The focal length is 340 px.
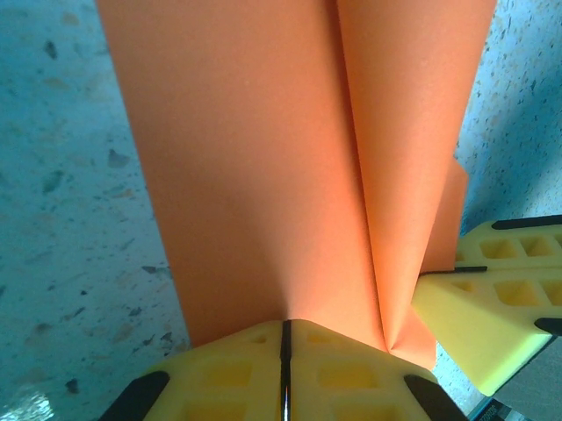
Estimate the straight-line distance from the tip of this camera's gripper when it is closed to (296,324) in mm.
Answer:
11

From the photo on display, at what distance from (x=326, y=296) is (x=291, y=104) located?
55 millimetres

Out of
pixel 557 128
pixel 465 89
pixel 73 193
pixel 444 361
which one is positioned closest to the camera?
pixel 73 193

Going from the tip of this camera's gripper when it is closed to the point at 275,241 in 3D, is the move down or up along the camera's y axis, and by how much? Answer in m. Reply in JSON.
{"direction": "up", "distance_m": 0.027}

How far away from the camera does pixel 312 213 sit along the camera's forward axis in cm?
8.1

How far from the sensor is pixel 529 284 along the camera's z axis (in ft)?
0.346

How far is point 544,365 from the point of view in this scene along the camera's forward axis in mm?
98

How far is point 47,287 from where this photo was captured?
5.3cm

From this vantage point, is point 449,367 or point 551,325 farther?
point 449,367

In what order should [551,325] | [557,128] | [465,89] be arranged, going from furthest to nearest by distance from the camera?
[557,128] > [551,325] > [465,89]

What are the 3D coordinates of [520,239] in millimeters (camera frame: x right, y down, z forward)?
(86, 11, 122)

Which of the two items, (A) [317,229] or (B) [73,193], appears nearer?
(B) [73,193]

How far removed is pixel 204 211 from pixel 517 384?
0.366 ft

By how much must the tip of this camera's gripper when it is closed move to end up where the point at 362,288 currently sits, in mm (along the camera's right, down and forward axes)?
(24, -10, 13)

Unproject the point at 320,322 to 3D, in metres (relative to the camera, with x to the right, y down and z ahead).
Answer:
(0.012, 0.033, 0.101)

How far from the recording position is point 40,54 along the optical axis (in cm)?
4.2

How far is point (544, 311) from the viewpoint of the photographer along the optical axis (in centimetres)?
9.7

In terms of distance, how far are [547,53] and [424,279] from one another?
0.098 metres

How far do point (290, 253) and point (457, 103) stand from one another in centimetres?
4.9

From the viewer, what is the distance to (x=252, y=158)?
0.066m

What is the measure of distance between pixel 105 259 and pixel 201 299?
22 millimetres

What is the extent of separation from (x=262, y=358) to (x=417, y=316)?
0.082 meters

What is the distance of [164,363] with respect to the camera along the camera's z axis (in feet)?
0.219

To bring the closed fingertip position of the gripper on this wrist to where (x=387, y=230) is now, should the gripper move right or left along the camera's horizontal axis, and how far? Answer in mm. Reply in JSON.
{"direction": "right", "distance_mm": 27}

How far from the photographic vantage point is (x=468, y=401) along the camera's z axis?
0.960ft

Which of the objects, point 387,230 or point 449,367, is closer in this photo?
point 387,230

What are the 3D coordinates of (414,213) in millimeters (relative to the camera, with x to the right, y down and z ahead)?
(34, 1, 86)
